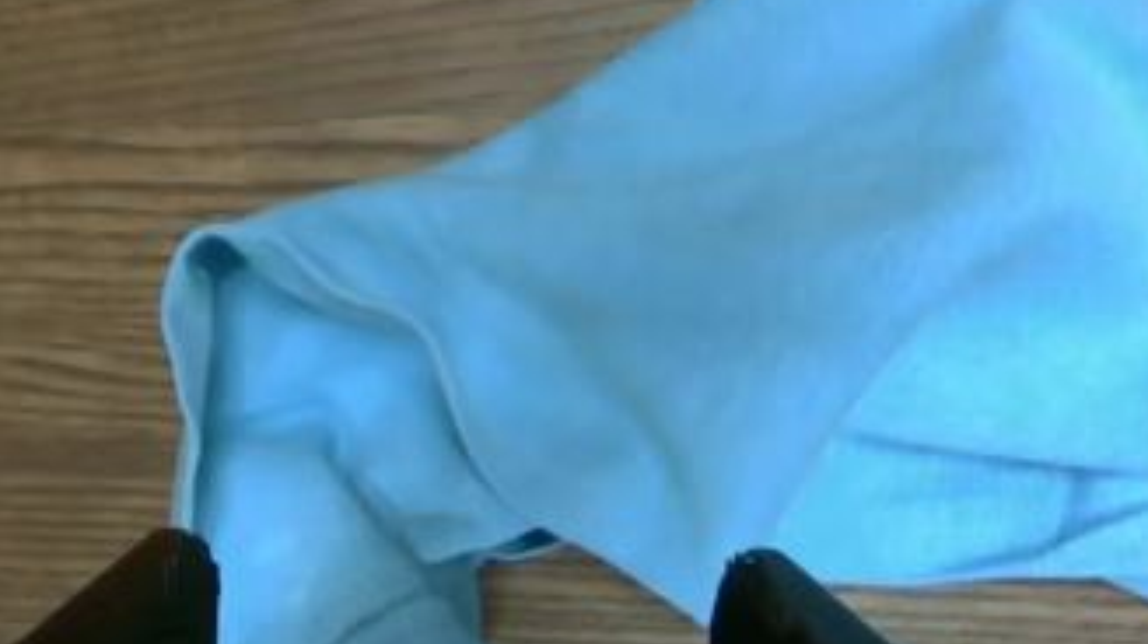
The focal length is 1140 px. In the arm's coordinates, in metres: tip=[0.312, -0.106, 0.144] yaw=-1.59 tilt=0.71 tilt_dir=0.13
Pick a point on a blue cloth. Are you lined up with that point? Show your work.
Blue cloth: at (1034, 264)
Spot straight below the gripper: (546, 527)
Offset right in the picture ≈ 0.090 m
Offset up in the picture ≈ 0.048 m
Picture right, in the arm's axes = (cos(yaw), sin(yaw)) = (cos(-1.59), sin(-1.59)) = (-0.019, -1.000)
Picture up, in the arm's axes = (-sin(yaw), cos(yaw)) = (1.000, -0.019)
Move = offset right · picture right + offset up · picture up = 0.090 · (-0.019, -1.000) + 0.048 · (1.000, -0.019) = (0.046, -0.091) m
Target = tip + move = (0.312, -0.106) + (0.046, -0.091) = (0.358, -0.197) m
Length of the move = √(0.046² + (-0.091)²) = 0.102 m
Lined up (within 0.02 m)? 0.102 ≥ 0.02, so no
